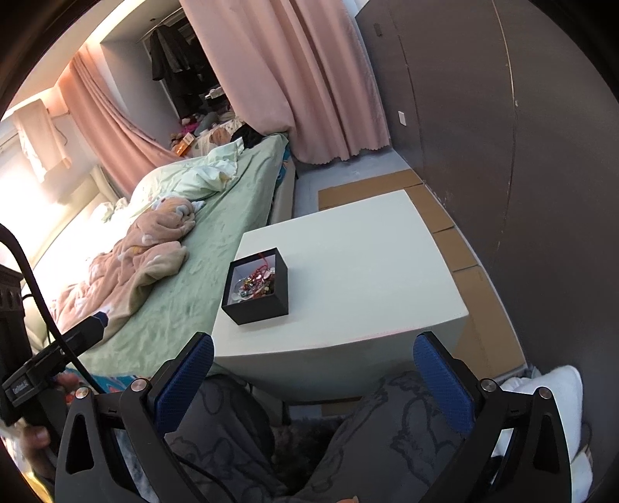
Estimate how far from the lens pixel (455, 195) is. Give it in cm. 87.0 cm
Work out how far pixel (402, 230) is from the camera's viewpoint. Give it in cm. 42.1 cm
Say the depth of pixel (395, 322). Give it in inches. 11.9 in
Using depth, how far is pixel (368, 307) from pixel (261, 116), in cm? 155.8 cm
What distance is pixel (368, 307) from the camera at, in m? 0.338 m
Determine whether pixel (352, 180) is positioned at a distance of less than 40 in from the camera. No
